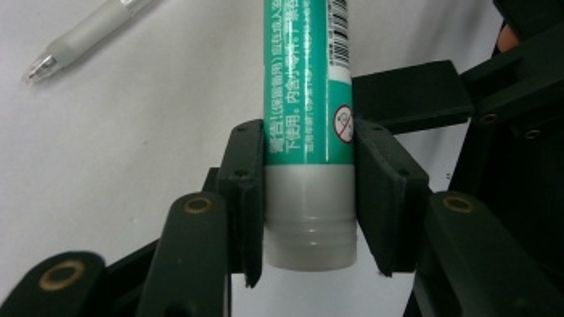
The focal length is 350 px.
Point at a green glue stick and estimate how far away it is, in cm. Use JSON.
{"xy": [307, 103], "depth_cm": 7.7}
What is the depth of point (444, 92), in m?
0.121
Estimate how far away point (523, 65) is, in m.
0.114
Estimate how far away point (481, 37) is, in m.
0.197
